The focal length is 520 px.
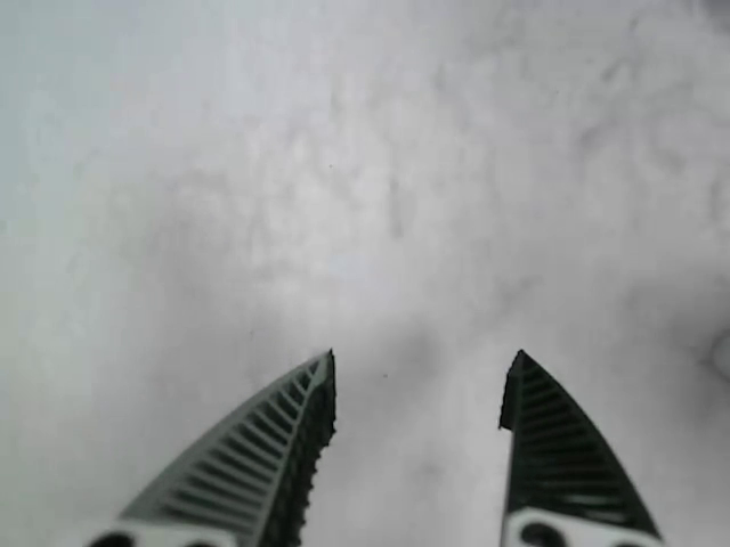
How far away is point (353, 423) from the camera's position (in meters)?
0.15

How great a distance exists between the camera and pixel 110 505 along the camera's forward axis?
6.36 inches

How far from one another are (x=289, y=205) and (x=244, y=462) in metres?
0.09

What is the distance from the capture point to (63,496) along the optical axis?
0.543ft

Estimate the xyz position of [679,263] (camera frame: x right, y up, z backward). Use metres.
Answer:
(0.085, 0.001, -0.136)

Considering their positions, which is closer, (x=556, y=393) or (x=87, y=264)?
(x=556, y=393)

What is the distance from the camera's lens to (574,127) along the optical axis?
14.7cm

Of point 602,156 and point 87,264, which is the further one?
point 87,264

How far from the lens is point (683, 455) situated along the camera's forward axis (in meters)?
0.13

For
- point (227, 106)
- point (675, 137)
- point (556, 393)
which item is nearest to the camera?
point (556, 393)

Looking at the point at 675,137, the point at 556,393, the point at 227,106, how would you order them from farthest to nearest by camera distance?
the point at 227,106 → the point at 675,137 → the point at 556,393

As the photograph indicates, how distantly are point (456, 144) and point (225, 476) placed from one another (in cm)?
11.1

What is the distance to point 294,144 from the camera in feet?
0.55

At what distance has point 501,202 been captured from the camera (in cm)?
14.9

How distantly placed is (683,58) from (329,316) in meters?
0.12

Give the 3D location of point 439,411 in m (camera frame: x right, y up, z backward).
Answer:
(0.024, -0.040, -0.143)

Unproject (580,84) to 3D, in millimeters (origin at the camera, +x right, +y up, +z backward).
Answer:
(64, 52, -148)

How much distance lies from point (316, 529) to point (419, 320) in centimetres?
6.5

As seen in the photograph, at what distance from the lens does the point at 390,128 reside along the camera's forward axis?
16.0cm

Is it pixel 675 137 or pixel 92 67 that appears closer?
pixel 675 137

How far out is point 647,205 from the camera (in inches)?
5.50

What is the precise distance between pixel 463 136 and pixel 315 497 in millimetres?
113

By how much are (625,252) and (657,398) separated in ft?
0.12
